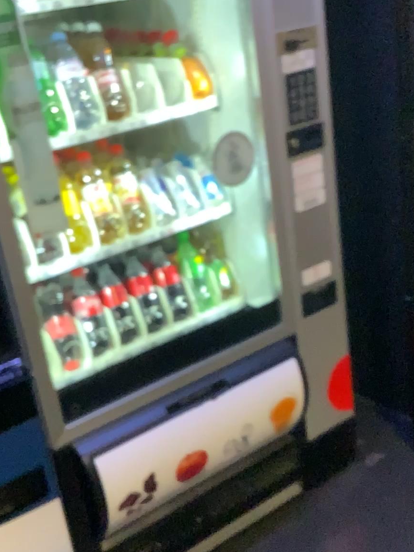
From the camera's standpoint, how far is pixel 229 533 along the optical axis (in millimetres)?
2020

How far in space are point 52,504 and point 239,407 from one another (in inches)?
20.0

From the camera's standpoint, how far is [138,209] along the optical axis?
188cm

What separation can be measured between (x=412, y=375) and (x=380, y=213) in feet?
1.60

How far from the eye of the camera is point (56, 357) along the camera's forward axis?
72.1 inches

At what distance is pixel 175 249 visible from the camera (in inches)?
85.6

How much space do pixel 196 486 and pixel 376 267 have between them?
0.87 m

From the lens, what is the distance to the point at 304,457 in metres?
2.20

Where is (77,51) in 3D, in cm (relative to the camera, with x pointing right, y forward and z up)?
(-30, 180, 52)

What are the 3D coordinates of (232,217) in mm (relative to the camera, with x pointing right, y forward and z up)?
(67, 2014, 154)

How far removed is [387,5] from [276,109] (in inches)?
18.6

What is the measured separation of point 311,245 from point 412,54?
20.3 inches

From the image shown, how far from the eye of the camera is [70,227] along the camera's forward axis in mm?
1838

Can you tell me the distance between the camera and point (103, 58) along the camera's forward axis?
1.79 meters

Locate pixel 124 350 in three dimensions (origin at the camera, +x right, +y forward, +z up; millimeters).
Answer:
(-201, 1897, -181)

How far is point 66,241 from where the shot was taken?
1.83 m

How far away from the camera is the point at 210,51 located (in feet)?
6.08
